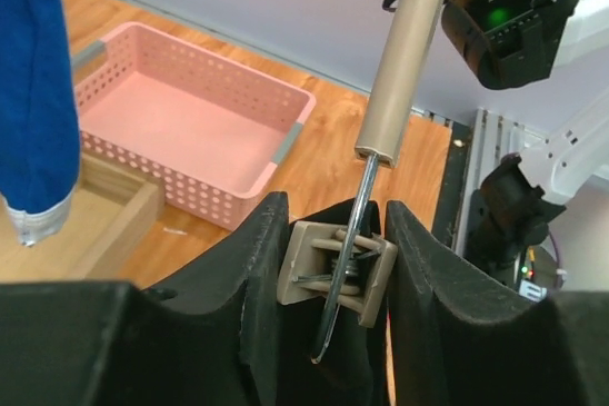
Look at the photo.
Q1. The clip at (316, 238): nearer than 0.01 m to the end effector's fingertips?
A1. no

